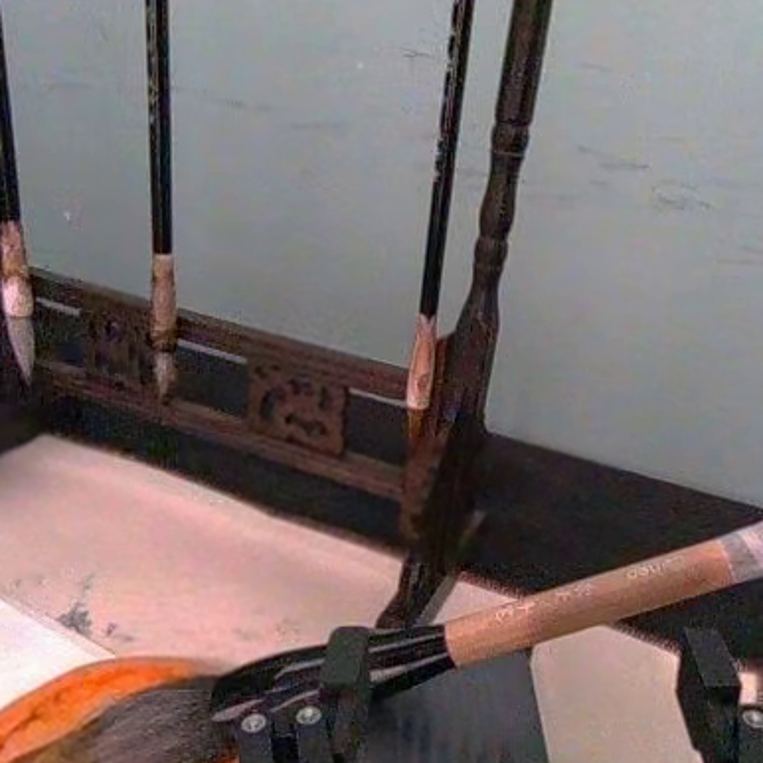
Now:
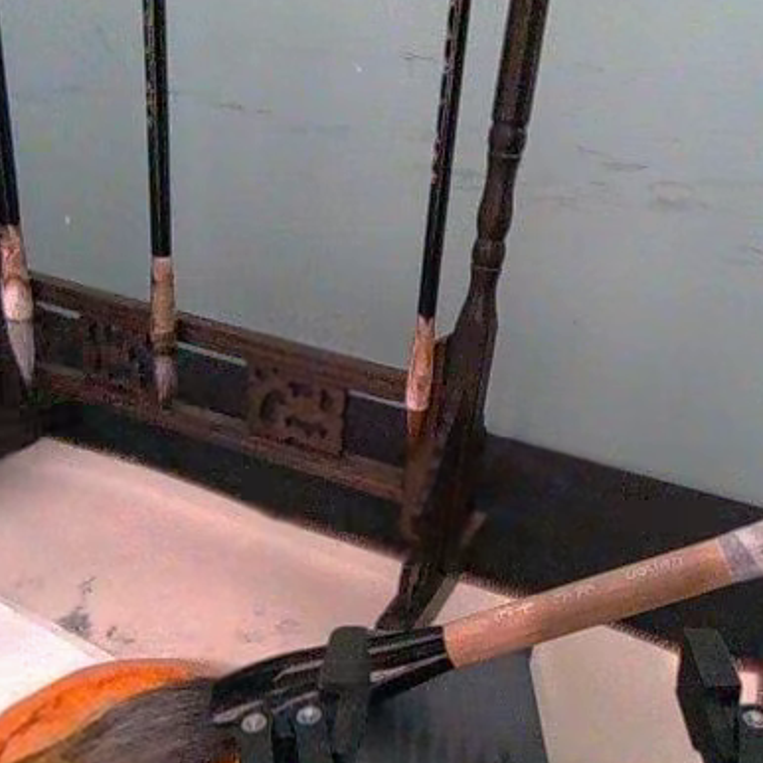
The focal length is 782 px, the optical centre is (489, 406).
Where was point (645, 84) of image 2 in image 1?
[647, 83]
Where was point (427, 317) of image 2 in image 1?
[429, 315]
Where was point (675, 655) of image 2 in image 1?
[675, 655]
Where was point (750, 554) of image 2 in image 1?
[752, 554]
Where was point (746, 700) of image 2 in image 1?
[746, 700]
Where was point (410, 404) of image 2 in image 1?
[410, 402]
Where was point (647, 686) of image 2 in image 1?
[647, 687]
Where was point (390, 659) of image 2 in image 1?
[390, 658]
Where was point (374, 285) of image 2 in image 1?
[375, 284]
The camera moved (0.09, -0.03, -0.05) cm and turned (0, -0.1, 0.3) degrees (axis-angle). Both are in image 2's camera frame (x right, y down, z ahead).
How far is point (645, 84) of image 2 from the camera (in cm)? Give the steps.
In image 1: (647, 83)
Lens distortion: small
With the camera's turn undone = (647, 83) rotated by (0, 0.1, -0.3) degrees = (647, 82)
Shift in x = 647 - 645 = 2 px, too small to triangulate
Depth by eye: about 40.8 cm
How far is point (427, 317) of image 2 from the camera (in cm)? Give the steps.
In image 1: (429, 315)
Lens distortion: small
With the camera's turn undone = (429, 315) rotated by (0, 0.1, -0.3) degrees = (430, 315)
Shift in x = 430 - 427 = 3 px, too small to triangulate
Depth by eye: about 29.1 cm
